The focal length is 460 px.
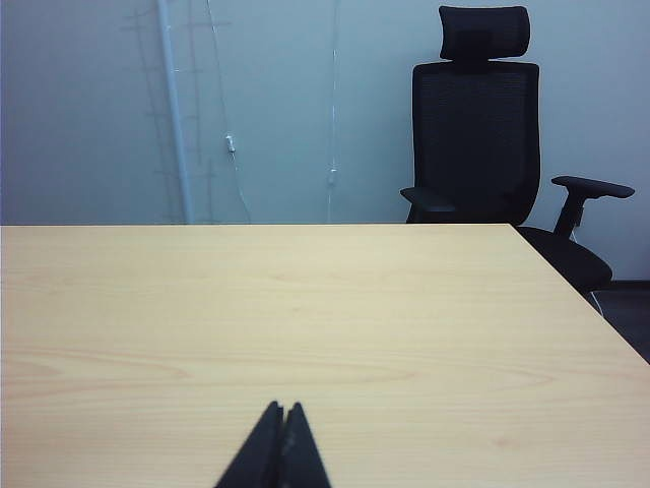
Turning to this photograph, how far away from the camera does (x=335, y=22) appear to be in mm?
1689

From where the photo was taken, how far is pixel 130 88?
1787 millimetres

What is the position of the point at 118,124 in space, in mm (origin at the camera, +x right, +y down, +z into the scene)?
(-841, -466, 1837)

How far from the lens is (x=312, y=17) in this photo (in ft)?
5.525

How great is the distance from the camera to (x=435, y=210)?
1209 mm

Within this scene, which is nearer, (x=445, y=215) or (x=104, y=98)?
(x=445, y=215)

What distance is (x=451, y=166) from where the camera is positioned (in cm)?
149.0

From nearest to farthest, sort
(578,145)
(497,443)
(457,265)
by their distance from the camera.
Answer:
(497,443), (457,265), (578,145)

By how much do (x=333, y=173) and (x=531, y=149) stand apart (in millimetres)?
741

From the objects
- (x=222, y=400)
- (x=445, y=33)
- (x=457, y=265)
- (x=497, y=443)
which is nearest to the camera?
(x=497, y=443)

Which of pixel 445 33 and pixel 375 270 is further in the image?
pixel 445 33

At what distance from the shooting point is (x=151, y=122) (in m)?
1.831

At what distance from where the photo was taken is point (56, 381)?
38.8 cm

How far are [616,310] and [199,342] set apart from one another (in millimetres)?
2130

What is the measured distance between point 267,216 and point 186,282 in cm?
142.1

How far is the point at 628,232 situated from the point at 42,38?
97.51 inches

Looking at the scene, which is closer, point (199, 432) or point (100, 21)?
point (199, 432)

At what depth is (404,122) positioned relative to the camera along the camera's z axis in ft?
5.951

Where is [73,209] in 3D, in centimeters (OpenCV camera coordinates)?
(-109.3, -13.8, 197.3)

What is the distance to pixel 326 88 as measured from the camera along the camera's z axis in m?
1.771

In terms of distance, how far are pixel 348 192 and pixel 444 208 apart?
0.743 m

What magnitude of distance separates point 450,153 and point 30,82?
1599mm

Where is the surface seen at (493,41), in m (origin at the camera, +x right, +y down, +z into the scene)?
(0.498, -0.618, 1.426)
